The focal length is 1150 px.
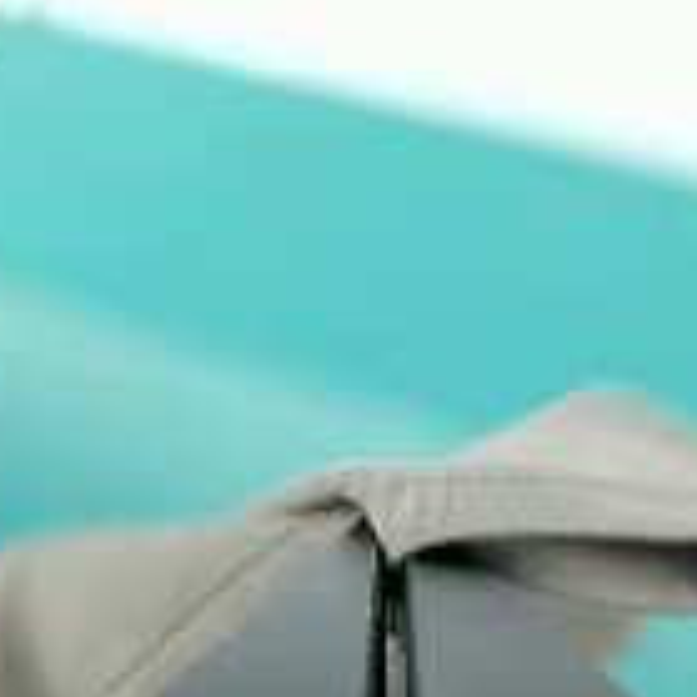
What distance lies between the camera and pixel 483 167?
1.021 meters

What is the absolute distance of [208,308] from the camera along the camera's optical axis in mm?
939

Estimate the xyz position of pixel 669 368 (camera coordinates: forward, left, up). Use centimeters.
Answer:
(85.7, -23.8, -1.5)

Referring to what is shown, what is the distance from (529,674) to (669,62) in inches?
38.53

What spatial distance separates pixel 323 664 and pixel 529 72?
1.015 metres

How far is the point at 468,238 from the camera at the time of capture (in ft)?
3.168

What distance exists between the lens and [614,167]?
100.4cm

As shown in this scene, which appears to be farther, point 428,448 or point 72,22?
point 72,22

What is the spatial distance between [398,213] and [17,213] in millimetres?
345

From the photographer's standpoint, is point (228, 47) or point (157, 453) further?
point (228, 47)

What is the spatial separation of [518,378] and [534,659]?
2.479 feet

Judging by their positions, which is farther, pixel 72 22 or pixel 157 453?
pixel 72 22

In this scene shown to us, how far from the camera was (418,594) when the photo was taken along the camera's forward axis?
0.136 m

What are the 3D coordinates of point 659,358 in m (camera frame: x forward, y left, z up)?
(0.865, -0.232, -0.008)

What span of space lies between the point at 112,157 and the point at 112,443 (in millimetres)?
343

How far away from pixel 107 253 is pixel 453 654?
90.8 cm

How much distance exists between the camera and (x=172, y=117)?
1113 mm

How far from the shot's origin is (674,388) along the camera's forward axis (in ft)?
2.769

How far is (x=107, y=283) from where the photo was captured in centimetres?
96.8

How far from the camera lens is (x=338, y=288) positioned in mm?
942

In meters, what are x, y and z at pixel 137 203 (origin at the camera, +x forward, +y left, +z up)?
(1.035, 0.189, 0.131)
